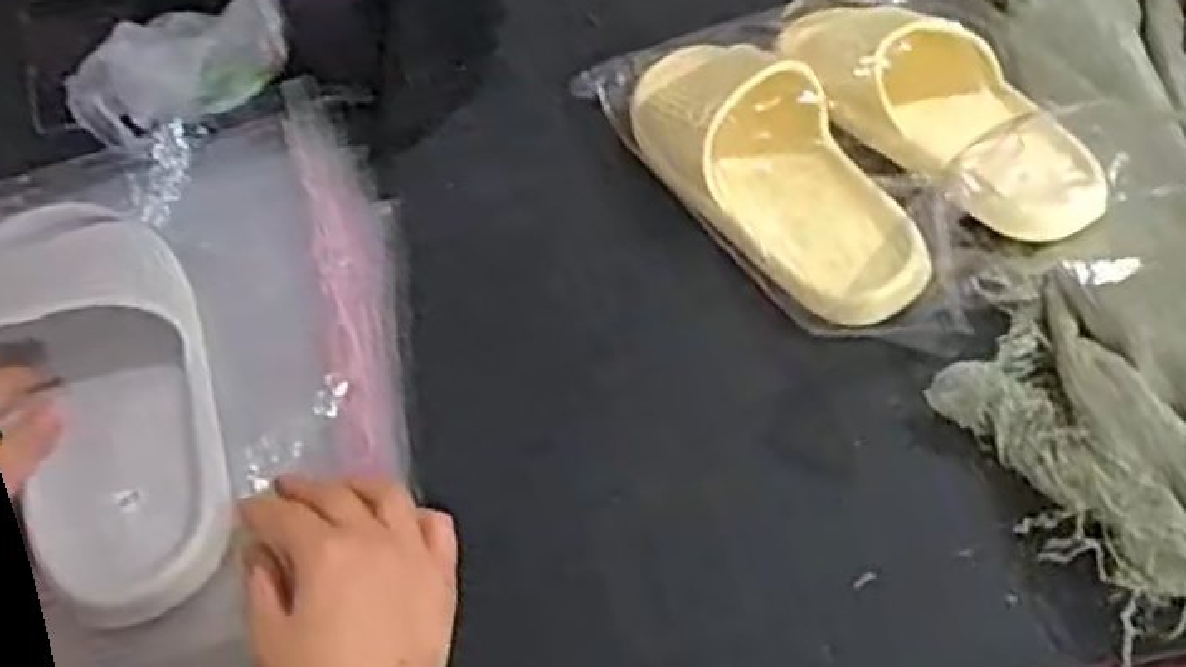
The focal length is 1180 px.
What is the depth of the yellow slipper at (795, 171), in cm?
67.6
